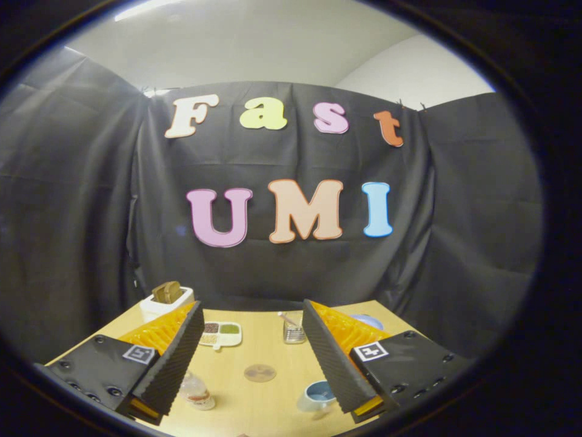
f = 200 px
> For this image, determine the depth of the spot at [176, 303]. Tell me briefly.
18.0 in.
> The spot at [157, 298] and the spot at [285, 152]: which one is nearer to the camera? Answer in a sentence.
The nearer one is the spot at [157, 298].
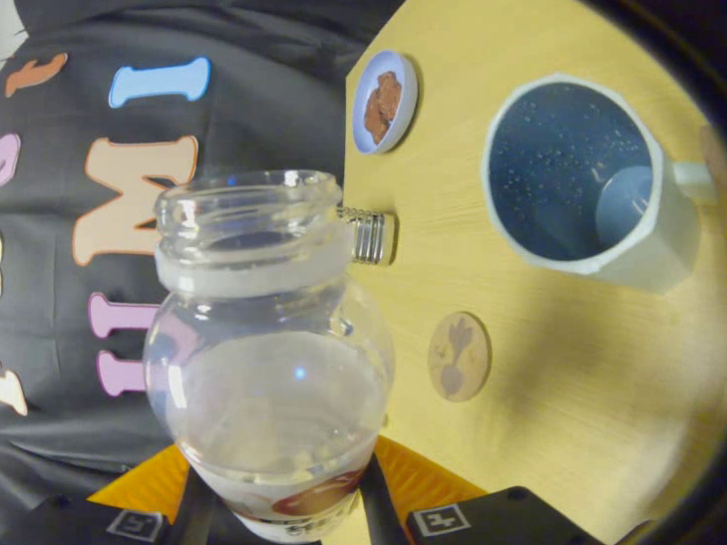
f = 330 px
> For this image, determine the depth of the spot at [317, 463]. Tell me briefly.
2.7 in.
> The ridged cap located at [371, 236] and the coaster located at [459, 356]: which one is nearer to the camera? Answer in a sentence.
The nearer one is the coaster.
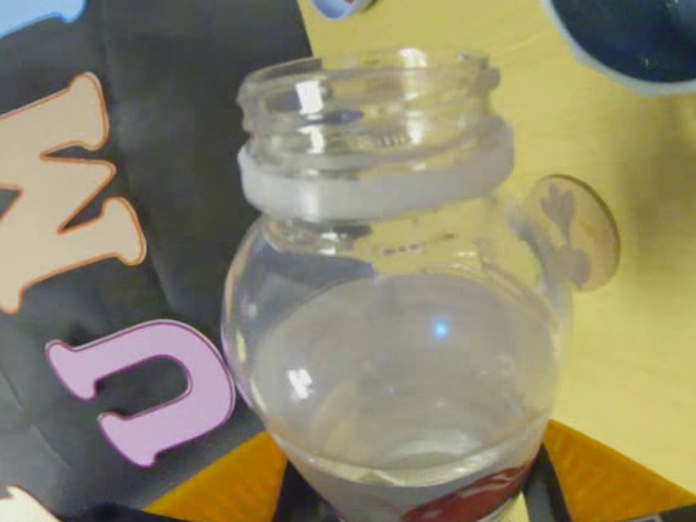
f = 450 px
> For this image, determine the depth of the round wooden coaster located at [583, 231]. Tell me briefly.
10.4 in.
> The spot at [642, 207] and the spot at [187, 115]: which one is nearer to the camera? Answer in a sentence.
The nearer one is the spot at [642, 207].
